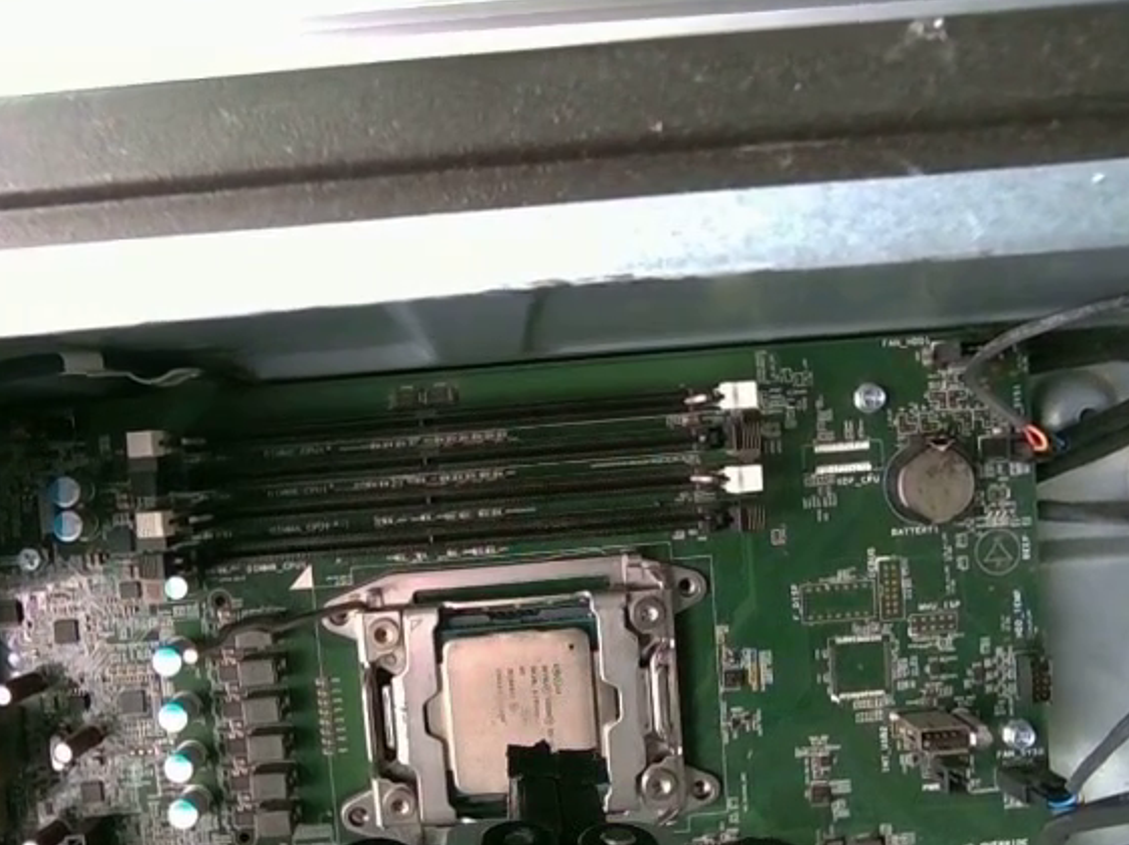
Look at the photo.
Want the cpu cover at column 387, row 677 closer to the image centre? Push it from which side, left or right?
left
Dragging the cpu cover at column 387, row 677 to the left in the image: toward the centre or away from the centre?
away from the centre
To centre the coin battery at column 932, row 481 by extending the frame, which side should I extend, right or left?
right
